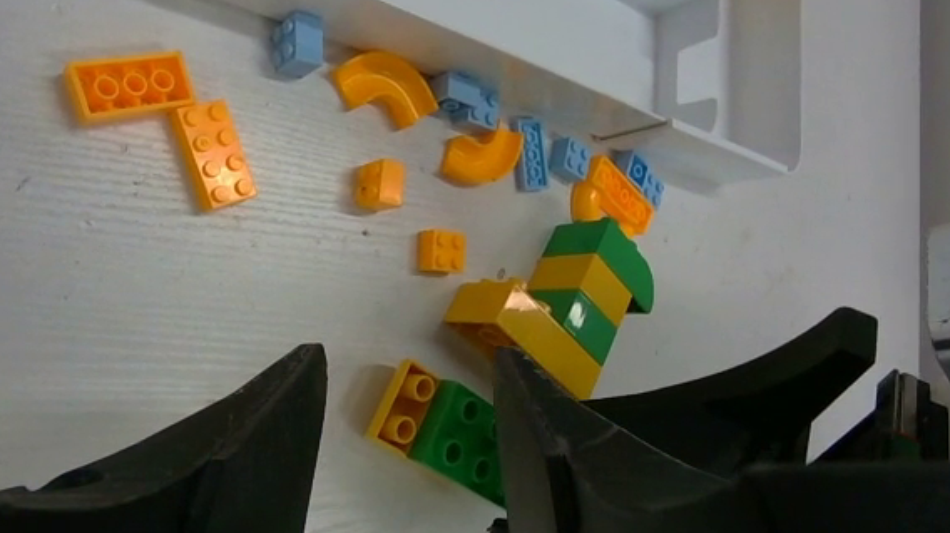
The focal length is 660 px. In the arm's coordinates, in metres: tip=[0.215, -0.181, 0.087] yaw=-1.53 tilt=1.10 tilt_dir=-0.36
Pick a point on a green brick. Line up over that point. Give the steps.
Green brick: at (601, 238)
Spot straight below the gripper: (265, 352)
Offset right in the picture ≈ 0.138 m
Offset up in the picture ≈ 0.046 m
Picture right, in the arm's axes = (cos(yaw), sin(yaw)) = (cos(-1.53), sin(-1.53)) = (0.041, -0.999)
Picture up, in the arm's axes = (-sin(yaw), cos(yaw)) = (0.999, 0.041)
Move = offset right · picture right + offset up · picture up = 0.138 · (0.041, -0.999) + 0.046 · (0.999, 0.041) = (0.052, -0.136) m
New position = tip + move = (0.215, -0.181) + (0.052, -0.136) = (0.267, -0.317) m
Length of the move = √(0.052² + (-0.136)²) = 0.146 m
Lined up already (within 0.02 m)? 0.146 ≥ 0.02, so no
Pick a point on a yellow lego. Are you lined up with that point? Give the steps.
Yellow lego: at (203, 127)
Spot straight below the gripper: (265, 352)
Offset right in the picture ≈ -0.026 m
Offset up in the picture ≈ 0.068 m
Picture right, in the arm's axes = (cos(yaw), sin(yaw)) = (cos(-1.53), sin(-1.53)) = (0.041, -0.999)
Picture up, in the arm's axes = (-sin(yaw), cos(yaw)) = (0.999, 0.041)
Move = offset right · picture right + offset up · picture up = -0.026 · (0.041, -0.999) + 0.068 · (0.999, 0.041) = (0.067, 0.029) m
New position = tip + move = (0.215, -0.181) + (0.067, 0.029) = (0.282, -0.152) m
Length of the move = √(0.067² + 0.029²) = 0.073 m
Lined up (within 0.02 m)? 0.073 ≥ 0.02, so no
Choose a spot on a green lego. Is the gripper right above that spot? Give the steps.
Green lego: at (582, 319)
Spot straight below the gripper: (265, 352)
Offset right in the picture ≈ 0.125 m
Offset up in the picture ≈ 0.011 m
Picture right, in the arm's axes = (cos(yaw), sin(yaw)) = (cos(-1.53), sin(-1.53)) = (0.041, -0.999)
Picture up, in the arm's axes = (-sin(yaw), cos(yaw)) = (0.999, 0.041)
Move = offset right · picture right + offset up · picture up = 0.125 · (0.041, -0.999) + 0.011 · (0.999, 0.041) = (0.016, -0.124) m
New position = tip + move = (0.215, -0.181) + (0.016, -0.124) = (0.231, -0.305) m
Length of the move = √(0.016² + (-0.124)²) = 0.125 m
Lined up (within 0.02 m)? 0.125 ≥ 0.02, so no
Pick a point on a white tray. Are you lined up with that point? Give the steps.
White tray: at (612, 27)
Spot straight below the gripper: (265, 352)
Offset right in the picture ≈ 0.178 m
Offset up in the picture ≈ 0.161 m
Picture right, in the arm's axes = (cos(yaw), sin(yaw)) = (cos(-1.53), sin(-1.53)) = (0.041, -0.999)
Picture up, in the arm's axes = (-sin(yaw), cos(yaw)) = (0.999, 0.041)
Move = offset right · picture right + offset up · picture up = 0.178 · (0.041, -0.999) + 0.161 · (0.999, 0.041) = (0.168, -0.171) m
New position = tip + move = (0.215, -0.181) + (0.168, -0.171) = (0.383, -0.352) m
Length of the move = √(0.168² + (-0.171)²) = 0.240 m
Lined up (within 0.02 m)? 0.240 ≥ 0.02, so no
